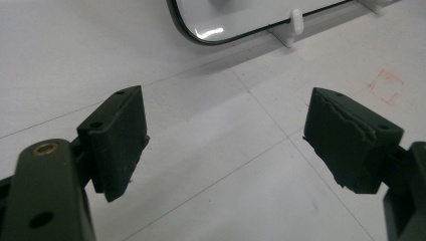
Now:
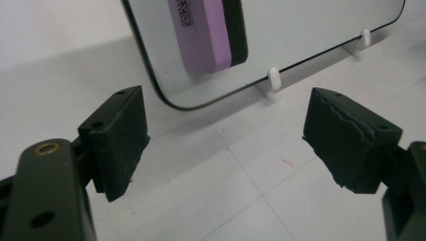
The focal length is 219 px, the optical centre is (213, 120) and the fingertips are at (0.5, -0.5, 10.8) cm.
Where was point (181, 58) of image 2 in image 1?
out of view
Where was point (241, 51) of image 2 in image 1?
out of view
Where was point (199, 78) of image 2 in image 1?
[221, 8]
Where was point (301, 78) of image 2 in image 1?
[321, 30]
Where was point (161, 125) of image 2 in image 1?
[176, 65]
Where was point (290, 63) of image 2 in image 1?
[313, 8]
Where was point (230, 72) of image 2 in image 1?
[253, 7]
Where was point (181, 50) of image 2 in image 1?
out of view
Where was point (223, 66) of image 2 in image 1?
out of view
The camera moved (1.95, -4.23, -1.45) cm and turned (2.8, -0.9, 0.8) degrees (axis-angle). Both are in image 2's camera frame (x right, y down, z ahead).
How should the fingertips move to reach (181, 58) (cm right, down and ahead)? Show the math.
Same point in image 1: out of view, so can't triangulate
Depth by eye: about 17.3 cm
Right of the camera = (x - centre x) * depth / focal length = (181 - 213) * 17.3 / 219 = -2.5 cm
Down from the camera = (y - centre y) * depth / focal length = (58 - 120) * 17.3 / 219 = -4.9 cm
Offset = (right, down, depth) - fingertips = (-2.5, -4.9, 17.3) - (0.5, -0.5, 10.8) = (-3.0, -4.4, 6.5) cm
Between the fingers? no
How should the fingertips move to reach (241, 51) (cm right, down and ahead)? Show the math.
Same point in image 1: out of view, so can't triangulate
Depth by eye: about 13.7 cm
Right of the camera = (x - centre x) * depth / focal length = (241 - 213) * 13.7 / 219 = 1.8 cm
Down from the camera = (y - centre y) * depth / focal length = (51 - 120) * 13.7 / 219 = -4.3 cm
Offset = (right, down, depth) - fingertips = (1.8, -4.3, 13.7) - (0.5, -0.5, 10.8) = (1.3, -3.8, 2.9) cm
Between the fingers? no
